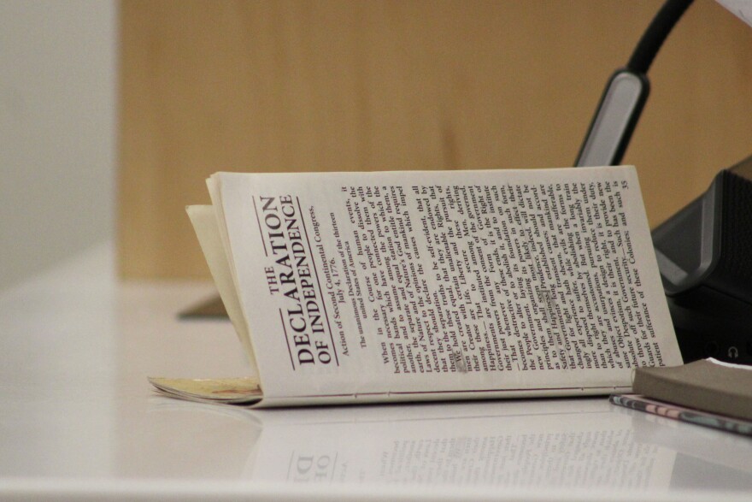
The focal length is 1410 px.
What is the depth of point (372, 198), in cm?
49.7
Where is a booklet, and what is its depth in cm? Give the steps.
Position in the image: (432, 286)
Endpoints: (219, 286), (659, 282)
Size in pixels = √((659 − 219)² + (286 − 282)²) = 440 px
Actual size ≈ 15.3 cm
Distance from the camera = focal length × actual size / size in pixels = 1410 × 15.3 / 440 = 49.0 cm
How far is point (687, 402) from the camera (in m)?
0.451
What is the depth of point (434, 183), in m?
0.506
